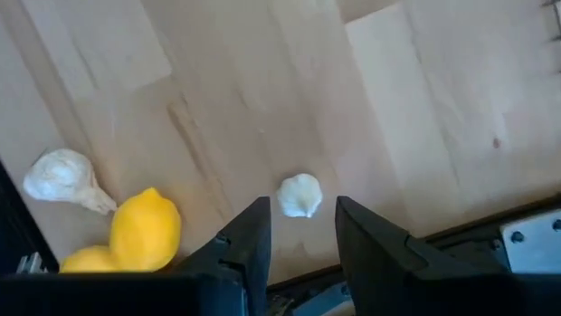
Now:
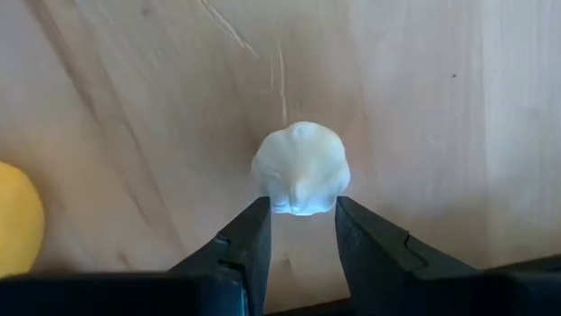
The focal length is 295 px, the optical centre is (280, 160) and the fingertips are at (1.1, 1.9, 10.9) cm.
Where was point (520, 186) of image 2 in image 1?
[419, 185]
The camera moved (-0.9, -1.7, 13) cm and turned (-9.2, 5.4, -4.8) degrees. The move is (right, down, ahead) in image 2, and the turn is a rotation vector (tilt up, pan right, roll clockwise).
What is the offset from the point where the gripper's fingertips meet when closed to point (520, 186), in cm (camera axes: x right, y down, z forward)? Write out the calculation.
In image 1: (419, 185)
Lens distortion: small
With the camera's turn undone = (419, 185) rotated by (9.2, -5.4, 4.8) degrees = (385, 147)
Shift in x = 385 - 520 = -135 px
Pixels from centre = 385 - 280 = 105 px
Depth = (focal length * move right - pixels from centre * move ahead) / shift = (295 * (-0.9) - 105 * 13) / (-135) = (-265.5 - 1365) / (-135) = -1630.5 / (-135) = 12.1 cm
Right of the camera ≈ 10.0 cm
Down from the camera ≈ 1.1 cm
Offset = (right, down, depth) - fingertips = (10.0, 1.1, 12.1) - (1.1, 1.9, 10.9) = (8.9, -0.8, 1.2) cm
Between the fingers? no
